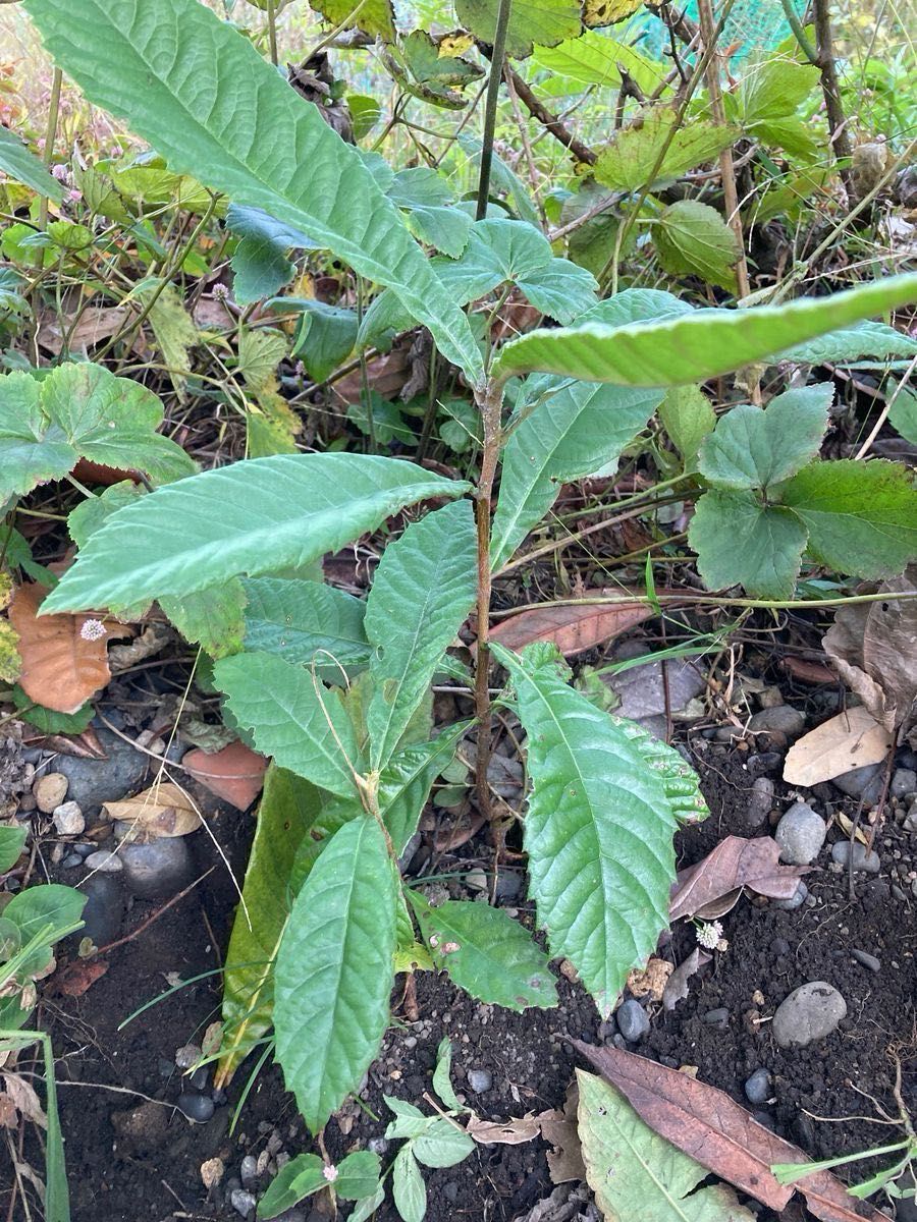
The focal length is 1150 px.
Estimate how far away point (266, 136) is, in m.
0.469
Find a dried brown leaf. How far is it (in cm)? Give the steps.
Position in the image: (734, 876)
Endpoints: (671, 894), (806, 867)
Size in the image = √((806 − 671)² + (894 − 867)²) = 138 px
Actual size ≈ 7.2 cm
Distance from the camera = focal length × actual size ÷ size in the image = 1150 × 7.2 ÷ 138 = 60.0 cm
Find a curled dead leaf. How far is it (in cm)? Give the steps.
Position in the image: (837, 747)
Endpoints: (784, 772), (884, 726)
Size in the image = √((884 − 784)² + (772 − 726)²) = 110 px
Actual size ≈ 6.1 cm
Distance from the camera = focal length × actual size ÷ size in the image = 1150 × 6.1 ÷ 110 = 63.8 cm
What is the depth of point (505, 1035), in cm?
56.7
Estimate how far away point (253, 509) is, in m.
0.403
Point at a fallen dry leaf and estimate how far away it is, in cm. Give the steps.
Position in the image: (573, 623)
Endpoints: (490, 636), (654, 611)
Size in the image = √((654 − 490)² + (636 − 611)²) = 166 px
Actual size ≈ 9.6 cm
Distance from the camera = focal length × actual size ÷ size in the image = 1150 × 9.6 ÷ 166 = 66.5 cm
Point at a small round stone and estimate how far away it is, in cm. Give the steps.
Position in the image: (808, 1014)
Endpoints: (775, 1039), (838, 992)
Size in the image = √((838 − 775)² + (1039 − 992)²) = 79 px
Actual size ≈ 3.8 cm
Distance from the camera = focal length × actual size ÷ size in the image = 1150 × 3.8 ÷ 79 = 55.3 cm
